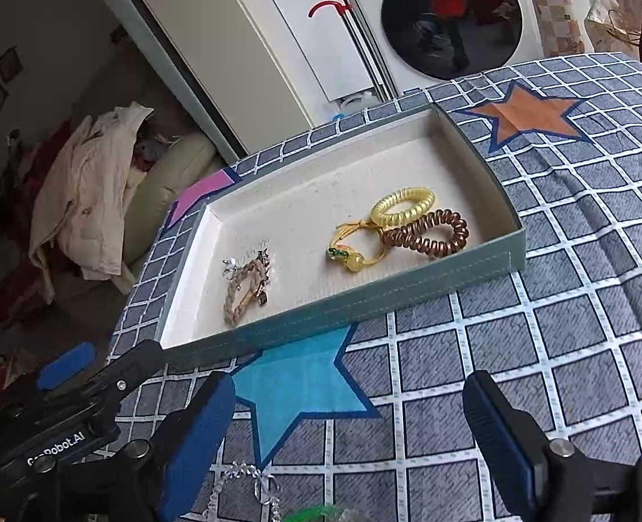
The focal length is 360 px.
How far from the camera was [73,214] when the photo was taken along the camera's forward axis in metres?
0.966

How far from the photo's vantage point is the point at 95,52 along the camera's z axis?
157.5cm

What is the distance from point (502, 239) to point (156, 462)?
0.628ft

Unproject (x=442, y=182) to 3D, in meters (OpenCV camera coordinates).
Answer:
(0.104, -0.069, 0.290)

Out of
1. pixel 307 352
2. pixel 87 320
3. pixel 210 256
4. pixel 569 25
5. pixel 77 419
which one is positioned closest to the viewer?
pixel 77 419

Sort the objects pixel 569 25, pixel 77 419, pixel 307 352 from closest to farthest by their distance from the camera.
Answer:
pixel 77 419 < pixel 307 352 < pixel 569 25

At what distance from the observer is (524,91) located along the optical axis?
332mm

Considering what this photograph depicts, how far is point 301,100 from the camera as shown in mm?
1047

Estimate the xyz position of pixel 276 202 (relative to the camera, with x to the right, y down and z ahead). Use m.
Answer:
(-0.051, -0.066, 0.394)

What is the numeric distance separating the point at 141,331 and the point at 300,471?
0.909 ft

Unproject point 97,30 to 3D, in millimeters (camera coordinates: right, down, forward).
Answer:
(-1367, -1404, 1472)

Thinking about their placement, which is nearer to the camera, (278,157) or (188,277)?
(188,277)

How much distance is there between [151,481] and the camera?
0.203 feet

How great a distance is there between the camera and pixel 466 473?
0.466 feet

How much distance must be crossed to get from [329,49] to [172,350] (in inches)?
49.09

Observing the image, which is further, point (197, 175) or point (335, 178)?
point (197, 175)

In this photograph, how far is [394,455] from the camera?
166 millimetres

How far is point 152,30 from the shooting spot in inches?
33.65

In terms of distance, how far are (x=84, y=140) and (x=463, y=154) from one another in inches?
52.93

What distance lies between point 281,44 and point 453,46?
58.9 cm

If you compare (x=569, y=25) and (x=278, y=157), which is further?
(x=569, y=25)

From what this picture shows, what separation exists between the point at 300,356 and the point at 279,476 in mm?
85

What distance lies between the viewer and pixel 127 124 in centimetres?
104.3
